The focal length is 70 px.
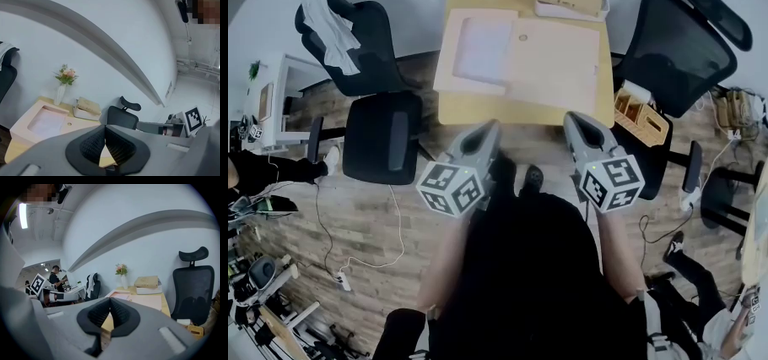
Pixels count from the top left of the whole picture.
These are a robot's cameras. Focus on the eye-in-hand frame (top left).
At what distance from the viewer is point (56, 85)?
566 mm

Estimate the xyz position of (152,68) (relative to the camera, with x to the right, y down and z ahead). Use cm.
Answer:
(71.7, -33.0, 106.5)

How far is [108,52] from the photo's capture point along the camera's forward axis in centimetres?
75.2

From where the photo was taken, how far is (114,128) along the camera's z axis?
9.0cm

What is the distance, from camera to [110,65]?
0.812 meters

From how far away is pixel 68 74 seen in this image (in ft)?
1.566

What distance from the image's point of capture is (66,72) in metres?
0.473

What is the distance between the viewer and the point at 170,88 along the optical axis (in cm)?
226.0

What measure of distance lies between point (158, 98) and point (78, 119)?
7.070 ft

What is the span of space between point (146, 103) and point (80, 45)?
5.717 ft

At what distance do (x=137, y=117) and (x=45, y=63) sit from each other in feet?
4.501

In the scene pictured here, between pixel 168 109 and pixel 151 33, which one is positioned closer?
pixel 151 33

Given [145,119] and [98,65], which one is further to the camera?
[145,119]

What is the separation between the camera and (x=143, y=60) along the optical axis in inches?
34.66

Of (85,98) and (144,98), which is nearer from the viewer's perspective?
(85,98)

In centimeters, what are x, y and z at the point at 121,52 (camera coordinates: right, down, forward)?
(12.3, -39.8, 73.5)

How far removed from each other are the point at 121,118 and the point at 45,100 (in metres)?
0.938
